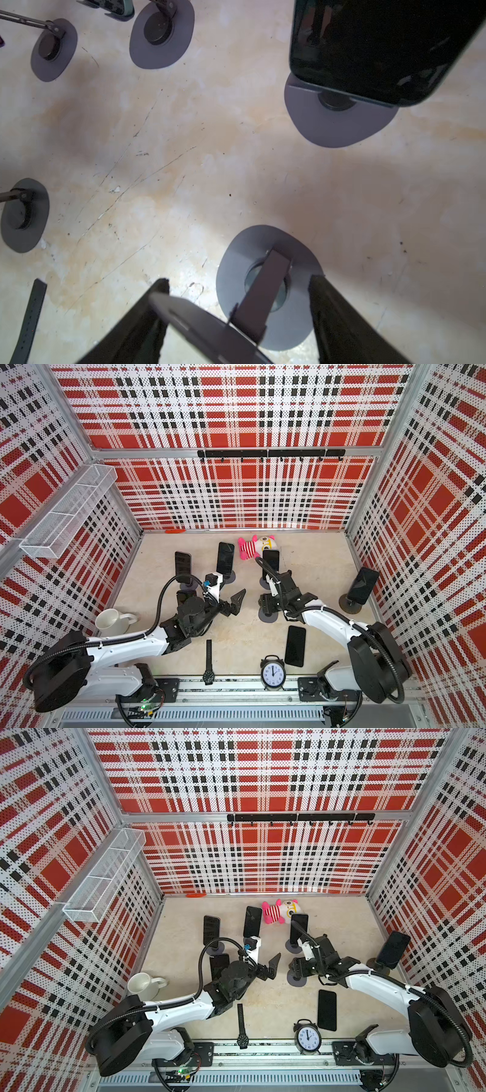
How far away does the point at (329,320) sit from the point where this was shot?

7.6 centimetres.

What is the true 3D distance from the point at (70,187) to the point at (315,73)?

27.7 centimetres.

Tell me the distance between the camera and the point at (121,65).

23.4 centimetres.

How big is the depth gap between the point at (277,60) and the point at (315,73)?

7.0 centimetres.

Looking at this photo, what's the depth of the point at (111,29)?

24.6 centimetres.

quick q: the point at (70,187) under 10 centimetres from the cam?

No.

